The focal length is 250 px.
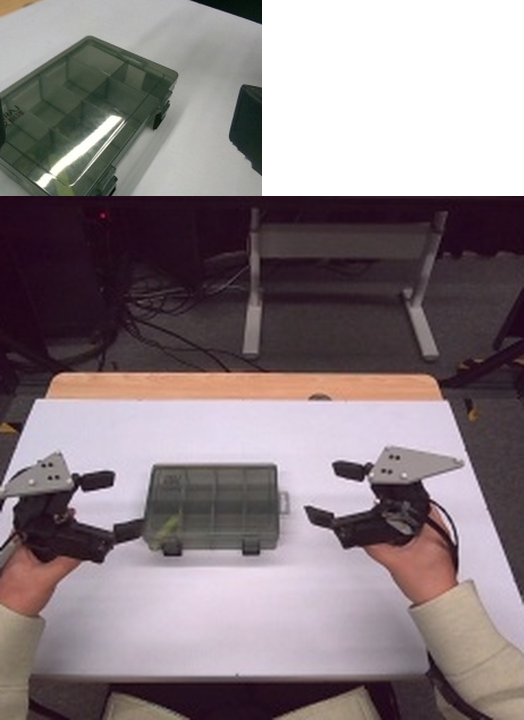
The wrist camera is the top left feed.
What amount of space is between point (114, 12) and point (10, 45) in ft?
0.741

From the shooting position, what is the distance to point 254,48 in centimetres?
48.5

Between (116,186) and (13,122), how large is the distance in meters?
0.113

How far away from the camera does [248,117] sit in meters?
0.088

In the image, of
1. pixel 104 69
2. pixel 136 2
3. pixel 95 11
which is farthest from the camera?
pixel 136 2

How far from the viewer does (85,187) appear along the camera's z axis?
182 mm

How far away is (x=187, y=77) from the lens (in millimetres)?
386

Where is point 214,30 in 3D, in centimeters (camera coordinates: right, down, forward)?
(16.4, -13.5, 51.5)

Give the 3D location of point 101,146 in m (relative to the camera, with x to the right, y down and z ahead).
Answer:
(-0.026, 0.042, 0.212)

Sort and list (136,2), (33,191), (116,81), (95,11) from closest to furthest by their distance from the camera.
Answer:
1. (33,191)
2. (116,81)
3. (95,11)
4. (136,2)

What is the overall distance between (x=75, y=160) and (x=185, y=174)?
0.123 m

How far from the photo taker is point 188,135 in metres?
0.303

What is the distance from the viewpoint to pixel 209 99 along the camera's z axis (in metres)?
0.358

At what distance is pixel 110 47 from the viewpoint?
324 millimetres

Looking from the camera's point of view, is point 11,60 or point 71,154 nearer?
point 71,154

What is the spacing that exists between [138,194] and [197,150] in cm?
9.1

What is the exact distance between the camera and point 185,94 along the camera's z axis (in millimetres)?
356

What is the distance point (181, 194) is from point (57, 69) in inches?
7.73

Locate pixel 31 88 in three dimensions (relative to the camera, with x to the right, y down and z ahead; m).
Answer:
(-0.110, -0.010, 0.260)

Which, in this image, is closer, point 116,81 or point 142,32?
point 116,81

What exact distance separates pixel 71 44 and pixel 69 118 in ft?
0.638

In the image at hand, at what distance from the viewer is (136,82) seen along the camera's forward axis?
0.314m

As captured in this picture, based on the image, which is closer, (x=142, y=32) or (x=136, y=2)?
(x=142, y=32)
